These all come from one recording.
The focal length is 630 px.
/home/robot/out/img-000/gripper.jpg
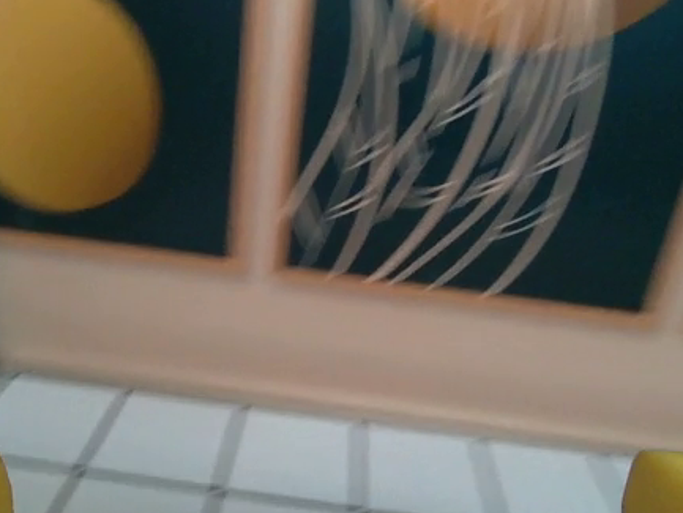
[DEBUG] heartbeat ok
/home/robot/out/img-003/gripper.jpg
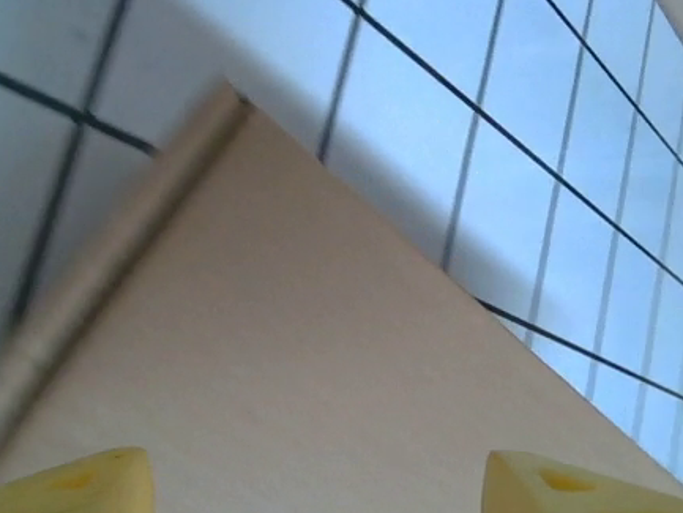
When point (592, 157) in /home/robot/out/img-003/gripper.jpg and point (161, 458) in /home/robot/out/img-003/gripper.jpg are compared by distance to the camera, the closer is point (161, 458) in /home/robot/out/img-003/gripper.jpg.
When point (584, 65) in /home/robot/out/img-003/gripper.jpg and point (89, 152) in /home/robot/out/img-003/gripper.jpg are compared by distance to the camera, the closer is point (89, 152) in /home/robot/out/img-003/gripper.jpg.
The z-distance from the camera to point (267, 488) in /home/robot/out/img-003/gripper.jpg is 7.5 inches.
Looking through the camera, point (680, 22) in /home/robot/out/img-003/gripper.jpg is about 22.3 inches away.
